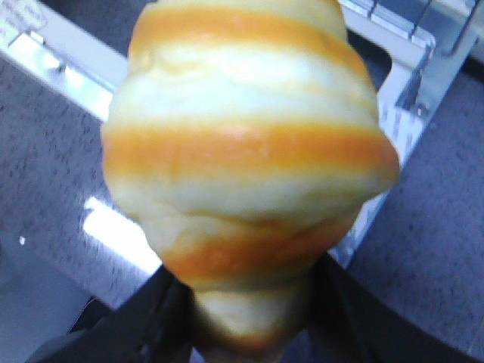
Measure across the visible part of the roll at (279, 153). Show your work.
Actual size ≈ 6.8 cm
Edge pixels: (129, 217), (377, 112)
Size in pixels = √((377 − 129)² + (217 − 112)²) = 269 px
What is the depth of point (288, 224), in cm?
8.3
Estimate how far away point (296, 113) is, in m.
0.080
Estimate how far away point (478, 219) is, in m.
0.241
